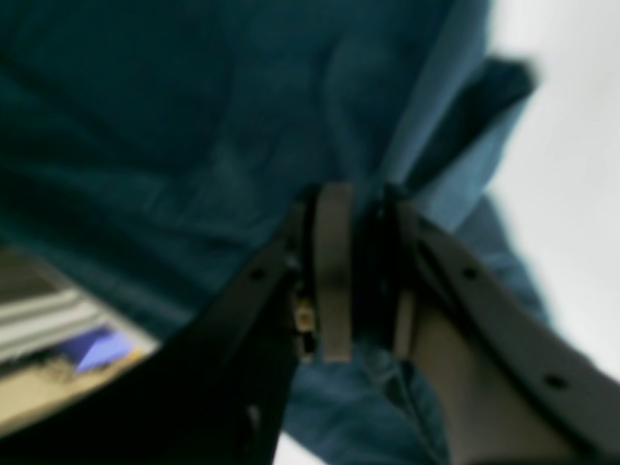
1. How much deeper does the spot at (272, 143) sit in the image than the spot at (275, 251)? Tell me briefly.
It's 12.7 cm farther away.
2. distance from camera to the spot at (406, 32)? Tell me briefly.
About 20.3 cm.
3. Find the real distance, not the image one, between the spot at (394, 30) and the spot at (225, 106). Tell me briefly.
~9.5 cm
4. Find the distance between the spot at (421, 26) and the spot at (522, 76). Tell me briefly.
The distance is about 6.0 cm.
5. How far back from the lens is the spot at (225, 106)? Tell me briefly.
Roughly 22.6 cm from the viewpoint.
6. Is it more than 27 cm from the camera to the spot at (394, 30)? Yes or no?
no
